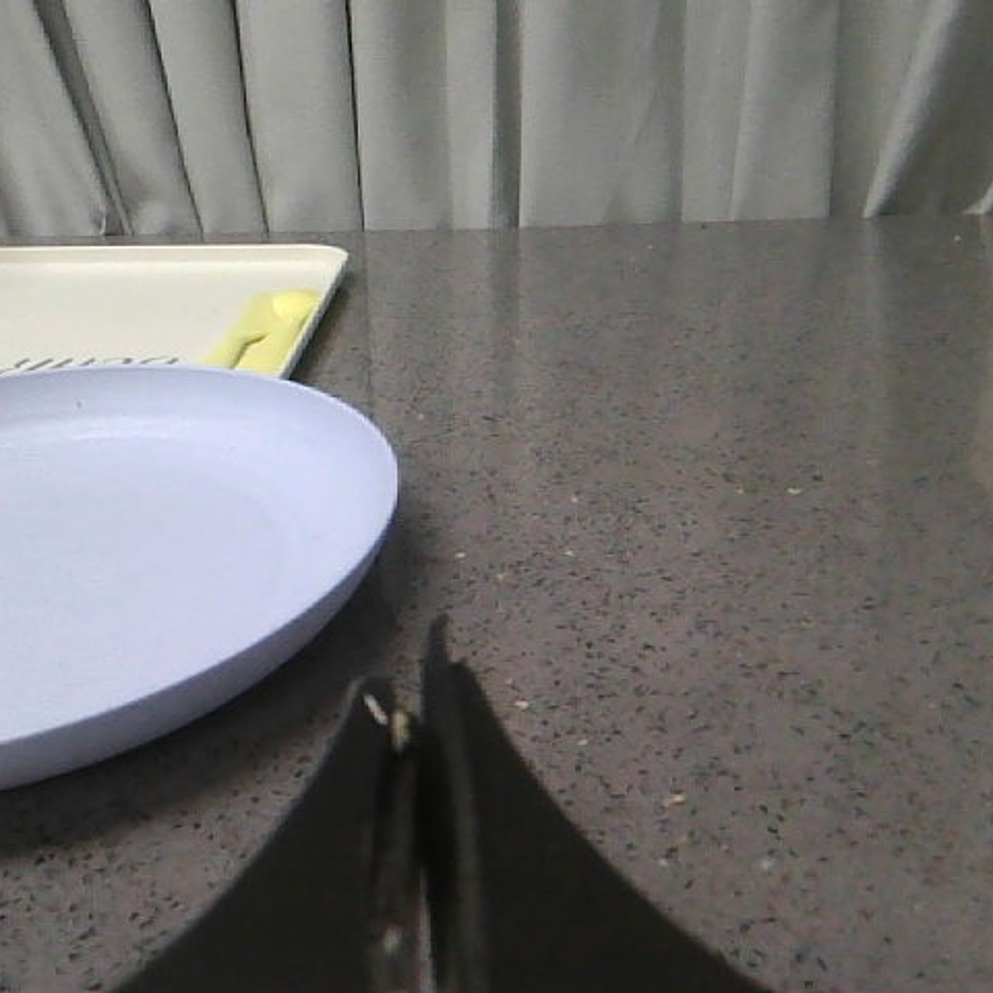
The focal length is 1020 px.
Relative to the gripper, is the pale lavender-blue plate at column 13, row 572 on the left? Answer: yes
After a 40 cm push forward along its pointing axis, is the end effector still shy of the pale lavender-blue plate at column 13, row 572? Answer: no
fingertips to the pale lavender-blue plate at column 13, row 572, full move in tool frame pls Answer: 12.1 cm to the left, 6.7 cm down, 18.3 cm forward
